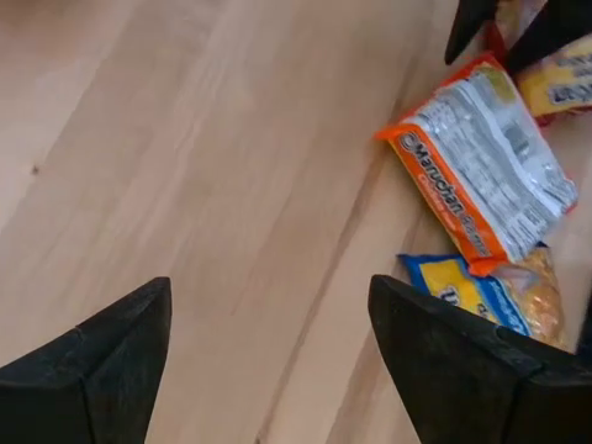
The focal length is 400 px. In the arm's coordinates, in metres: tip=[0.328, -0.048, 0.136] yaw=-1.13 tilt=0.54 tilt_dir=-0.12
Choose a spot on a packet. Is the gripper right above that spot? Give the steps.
Packet: at (470, 147)
Spot straight below the gripper: (184, 280)
Gap right in the picture ≈ 0.185 m
Gap up in the picture ≈ 0.088 m
Picture right, in the arm's axes = (cos(yaw), sin(yaw)) = (cos(-1.13), sin(-1.13)) = (0.427, -0.904)
Picture up, in the arm's axes = (-sin(yaw), cos(yaw)) = (0.904, 0.427)
Move = gap right × picture right + gap up × picture up = 0.185 × (0.427, -0.904) + 0.088 × (0.904, 0.427) = (0.159, -0.130) m
New position = tip + move = (0.328, -0.048) + (0.159, -0.130) = (0.487, -0.178) m
Length of the move = √(0.159² + (-0.130)²) = 0.205 m
Lined up (within 0.02 m)? 0.205 ≥ 0.02, so no
